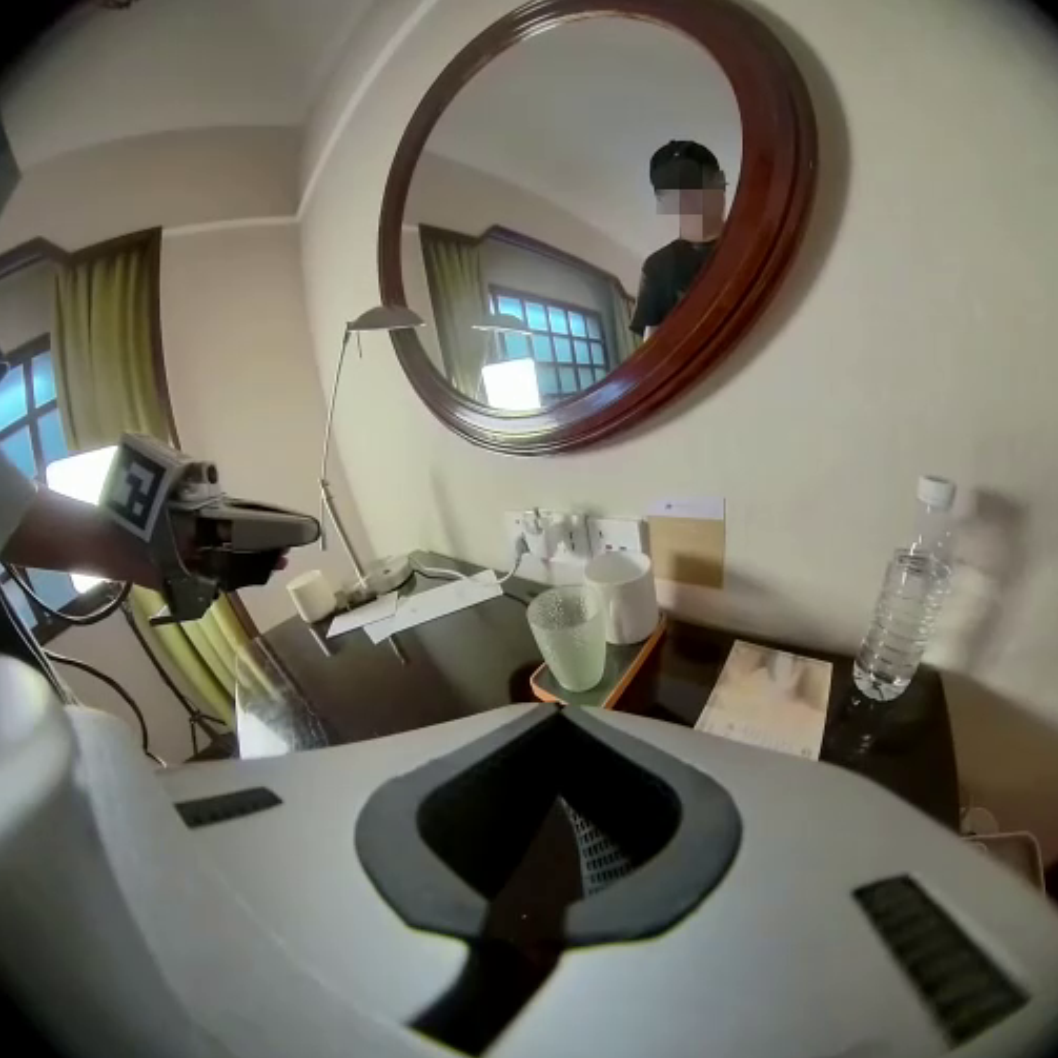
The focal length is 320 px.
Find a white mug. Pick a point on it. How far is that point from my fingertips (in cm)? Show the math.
Where the fingertips would meet: at (541, 688), depth ≈ 10.7 cm
White mug: at (621, 592), depth ≈ 33.8 cm
Ahead = object depth − fingertip depth = 33.8 − 10.7 = 23.1 cm
Right of the fingertips ≈ 7.3 cm
Down from the fingertips ≈ 0.5 cm
Distance = √(ahead² + right² + down²) = √(23.1² + 7.3² + 0.5²) = 24.2 cm
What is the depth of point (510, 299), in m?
0.404
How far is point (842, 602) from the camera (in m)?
0.284
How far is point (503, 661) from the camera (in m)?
0.413
